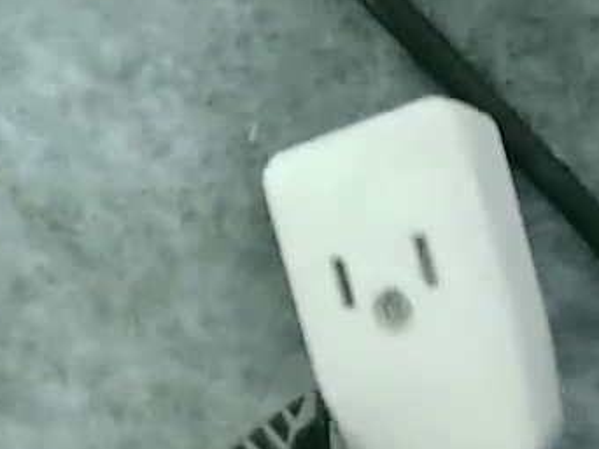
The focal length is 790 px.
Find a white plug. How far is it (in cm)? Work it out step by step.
Location: (405, 246)
Edges: (310, 355), (540, 292)
Span in pixels = sqrt((540 - 310)**2 + (355 - 292)**2) = 238 px
True span ~ 3.5 cm
Distance = focal length * true span / span in pixels = 790 * 3.5 / 238 = 11.6 cm
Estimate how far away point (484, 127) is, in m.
0.112
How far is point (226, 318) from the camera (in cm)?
13.6
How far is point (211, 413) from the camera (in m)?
0.142
